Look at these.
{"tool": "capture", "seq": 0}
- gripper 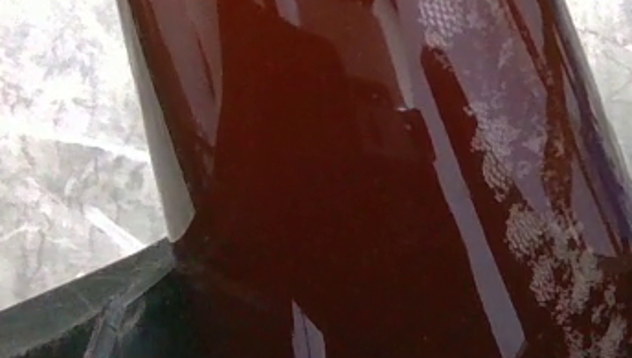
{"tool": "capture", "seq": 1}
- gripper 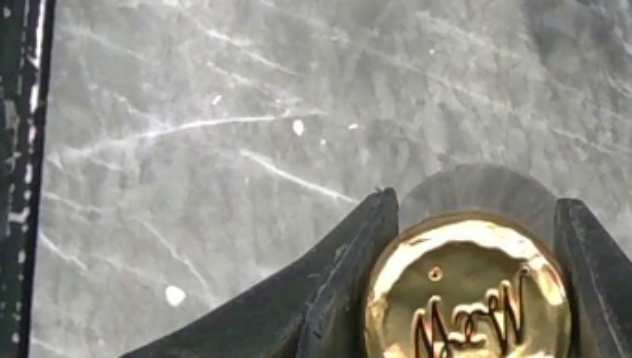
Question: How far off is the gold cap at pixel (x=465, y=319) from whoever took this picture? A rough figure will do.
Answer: 10 centimetres

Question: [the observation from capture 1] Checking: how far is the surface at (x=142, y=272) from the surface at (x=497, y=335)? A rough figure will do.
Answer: 37 centimetres

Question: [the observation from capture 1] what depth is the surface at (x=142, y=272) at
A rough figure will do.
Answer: 45 centimetres

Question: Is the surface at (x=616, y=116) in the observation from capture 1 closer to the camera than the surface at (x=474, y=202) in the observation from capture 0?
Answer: no

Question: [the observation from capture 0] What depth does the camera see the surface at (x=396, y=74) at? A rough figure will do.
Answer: 7 centimetres

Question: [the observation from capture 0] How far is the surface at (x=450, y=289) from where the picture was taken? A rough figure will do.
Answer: 8 centimetres

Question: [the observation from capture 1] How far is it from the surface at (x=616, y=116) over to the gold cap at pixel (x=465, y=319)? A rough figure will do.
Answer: 34 centimetres

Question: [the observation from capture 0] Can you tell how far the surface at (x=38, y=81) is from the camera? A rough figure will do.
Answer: 22 centimetres

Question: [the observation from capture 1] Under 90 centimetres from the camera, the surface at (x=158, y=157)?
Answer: yes

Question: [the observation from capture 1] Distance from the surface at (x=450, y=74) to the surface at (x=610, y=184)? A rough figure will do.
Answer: 10 centimetres

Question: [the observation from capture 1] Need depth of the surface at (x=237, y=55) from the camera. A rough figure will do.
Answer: 45 centimetres

